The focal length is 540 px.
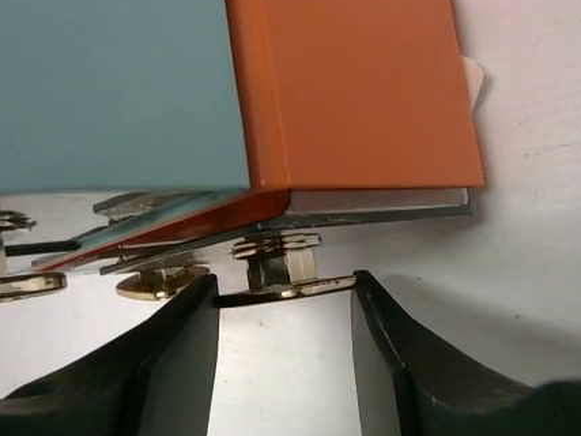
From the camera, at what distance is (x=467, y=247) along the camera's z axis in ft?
0.48

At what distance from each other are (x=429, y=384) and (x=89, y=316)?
1.154ft

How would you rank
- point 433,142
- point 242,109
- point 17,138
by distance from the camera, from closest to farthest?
point 17,138
point 242,109
point 433,142

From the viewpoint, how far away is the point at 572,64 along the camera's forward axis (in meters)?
0.12

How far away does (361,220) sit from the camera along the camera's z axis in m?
0.13

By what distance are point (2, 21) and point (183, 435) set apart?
0.233 ft

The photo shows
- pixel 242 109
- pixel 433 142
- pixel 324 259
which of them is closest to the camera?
pixel 242 109

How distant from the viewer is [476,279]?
14.3 cm

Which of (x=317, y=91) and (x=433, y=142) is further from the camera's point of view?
(x=433, y=142)

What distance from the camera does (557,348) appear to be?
12.7 cm

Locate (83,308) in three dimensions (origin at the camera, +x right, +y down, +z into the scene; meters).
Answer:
(-0.149, 0.065, 0.391)

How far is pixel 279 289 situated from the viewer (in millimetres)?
131

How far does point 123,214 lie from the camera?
103 mm

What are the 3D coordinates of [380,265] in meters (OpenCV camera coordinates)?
(0.028, 0.015, 0.170)

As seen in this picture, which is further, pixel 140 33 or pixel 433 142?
pixel 433 142

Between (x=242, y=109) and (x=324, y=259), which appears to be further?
(x=324, y=259)

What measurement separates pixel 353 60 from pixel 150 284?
11.8cm

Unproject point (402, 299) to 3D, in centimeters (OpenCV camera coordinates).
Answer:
(3.4, 2.5, 16.4)

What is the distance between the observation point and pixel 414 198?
0.12 meters

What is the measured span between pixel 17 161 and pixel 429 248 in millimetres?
116

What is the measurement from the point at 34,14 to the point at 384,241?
0.12 metres

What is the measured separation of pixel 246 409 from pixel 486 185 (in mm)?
147

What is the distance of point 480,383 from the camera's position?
0.237 ft
